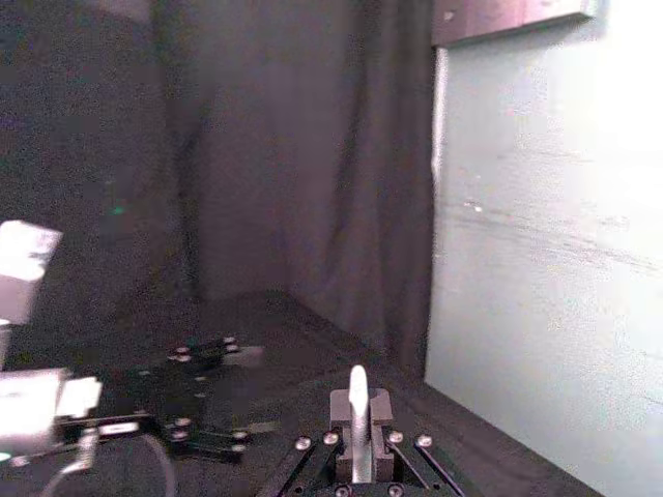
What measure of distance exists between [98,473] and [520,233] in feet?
2.24

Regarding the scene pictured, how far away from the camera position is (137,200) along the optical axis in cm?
68.0

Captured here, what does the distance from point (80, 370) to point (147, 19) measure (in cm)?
52.7

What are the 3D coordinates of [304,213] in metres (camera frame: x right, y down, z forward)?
(-0.054, -0.071, 0.817)

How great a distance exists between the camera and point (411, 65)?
0.76 meters

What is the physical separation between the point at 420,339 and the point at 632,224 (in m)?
0.45

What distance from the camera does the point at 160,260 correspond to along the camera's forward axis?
73.0 cm

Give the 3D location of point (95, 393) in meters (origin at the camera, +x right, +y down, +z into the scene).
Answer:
(-0.176, 0.109, 0.303)

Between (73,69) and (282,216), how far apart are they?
0.41m

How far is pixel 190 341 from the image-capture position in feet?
2.13

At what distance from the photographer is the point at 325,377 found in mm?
544

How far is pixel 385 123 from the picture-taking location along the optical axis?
2.587 feet

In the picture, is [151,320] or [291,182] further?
[291,182]

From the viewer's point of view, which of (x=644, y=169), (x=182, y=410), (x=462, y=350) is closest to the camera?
(x=182, y=410)

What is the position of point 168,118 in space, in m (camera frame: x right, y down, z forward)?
(-0.267, -0.214, 0.665)

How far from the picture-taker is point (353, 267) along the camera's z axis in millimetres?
869

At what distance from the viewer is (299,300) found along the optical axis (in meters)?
0.87

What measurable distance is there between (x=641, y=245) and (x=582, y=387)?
25.2 cm

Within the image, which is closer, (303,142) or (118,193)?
(118,193)

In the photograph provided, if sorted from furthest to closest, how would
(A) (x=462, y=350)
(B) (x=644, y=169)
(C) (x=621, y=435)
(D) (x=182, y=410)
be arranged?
1. (A) (x=462, y=350)
2. (C) (x=621, y=435)
3. (B) (x=644, y=169)
4. (D) (x=182, y=410)

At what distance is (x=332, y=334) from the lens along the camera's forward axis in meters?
0.66

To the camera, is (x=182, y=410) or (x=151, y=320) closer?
(x=182, y=410)

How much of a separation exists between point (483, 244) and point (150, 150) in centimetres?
61.4
